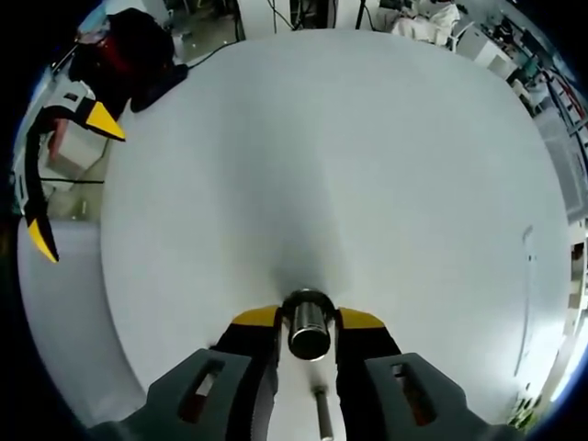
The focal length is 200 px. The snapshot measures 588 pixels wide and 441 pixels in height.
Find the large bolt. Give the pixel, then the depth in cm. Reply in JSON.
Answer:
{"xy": [310, 338], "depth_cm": 7.8}

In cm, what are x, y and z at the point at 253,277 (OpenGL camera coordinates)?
(-3.7, -4.1, -14.4)

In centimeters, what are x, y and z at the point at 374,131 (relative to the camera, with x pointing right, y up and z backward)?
(7.2, 9.2, -16.6)

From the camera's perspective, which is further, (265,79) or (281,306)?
(265,79)

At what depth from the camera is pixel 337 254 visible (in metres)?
0.15

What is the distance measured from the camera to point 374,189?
15.5 cm

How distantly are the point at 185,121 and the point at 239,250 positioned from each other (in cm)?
16.7

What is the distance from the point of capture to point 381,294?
14.0 cm

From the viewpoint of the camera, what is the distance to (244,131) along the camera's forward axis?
16.8 centimetres

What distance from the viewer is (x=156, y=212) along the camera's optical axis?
0.16 metres

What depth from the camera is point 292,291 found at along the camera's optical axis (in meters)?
0.14

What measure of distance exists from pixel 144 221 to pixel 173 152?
3.11 inches

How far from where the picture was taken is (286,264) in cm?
14.6

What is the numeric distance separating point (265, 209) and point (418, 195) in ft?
0.45

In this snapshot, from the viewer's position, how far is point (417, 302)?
13.7 centimetres

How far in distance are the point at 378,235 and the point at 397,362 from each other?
0.359ft

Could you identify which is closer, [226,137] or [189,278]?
[189,278]
